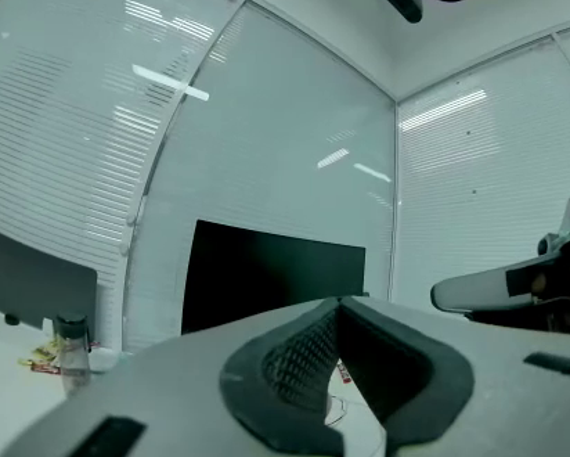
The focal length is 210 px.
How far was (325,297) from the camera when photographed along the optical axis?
72.7cm

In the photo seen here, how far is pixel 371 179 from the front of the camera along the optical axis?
110.0 cm

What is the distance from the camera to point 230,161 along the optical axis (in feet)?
2.59

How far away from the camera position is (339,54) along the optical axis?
996 mm

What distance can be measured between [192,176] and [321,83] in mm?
831

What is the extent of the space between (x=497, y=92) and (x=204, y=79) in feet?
4.81

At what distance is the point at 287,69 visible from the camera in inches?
34.73

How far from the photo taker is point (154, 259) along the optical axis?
2.247 ft

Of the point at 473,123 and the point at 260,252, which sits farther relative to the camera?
the point at 473,123

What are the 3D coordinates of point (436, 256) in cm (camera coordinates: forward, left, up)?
(90.7, -77.0, -17.4)

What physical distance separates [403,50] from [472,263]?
1759mm

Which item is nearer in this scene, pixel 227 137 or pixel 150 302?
pixel 150 302

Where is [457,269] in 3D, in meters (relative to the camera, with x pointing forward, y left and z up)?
(0.798, -0.811, -0.231)

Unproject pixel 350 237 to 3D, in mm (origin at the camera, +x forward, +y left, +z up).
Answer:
(1023, -328, -51)

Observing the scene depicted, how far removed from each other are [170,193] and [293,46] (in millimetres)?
981

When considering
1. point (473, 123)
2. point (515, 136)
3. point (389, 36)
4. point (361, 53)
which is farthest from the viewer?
point (389, 36)

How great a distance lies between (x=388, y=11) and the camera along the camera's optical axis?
1.33 meters

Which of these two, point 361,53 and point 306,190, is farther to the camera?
point 361,53

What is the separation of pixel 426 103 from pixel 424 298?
1.24m

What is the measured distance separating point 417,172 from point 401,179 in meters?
0.12

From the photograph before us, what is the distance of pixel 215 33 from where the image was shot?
28.48 inches

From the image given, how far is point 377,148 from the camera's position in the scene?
1.13 m

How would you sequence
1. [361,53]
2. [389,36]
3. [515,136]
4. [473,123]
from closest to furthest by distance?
[515,136], [473,123], [361,53], [389,36]
